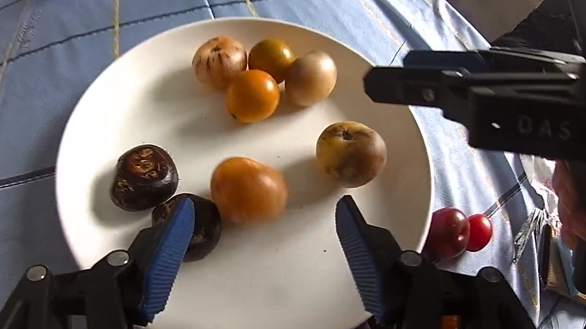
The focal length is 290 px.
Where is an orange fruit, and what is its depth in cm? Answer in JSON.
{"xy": [253, 91], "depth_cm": 19.8}
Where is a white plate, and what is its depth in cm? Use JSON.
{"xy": [274, 289], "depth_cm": 15.3}
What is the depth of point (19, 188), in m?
0.176
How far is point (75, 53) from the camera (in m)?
0.258
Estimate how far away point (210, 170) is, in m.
0.198
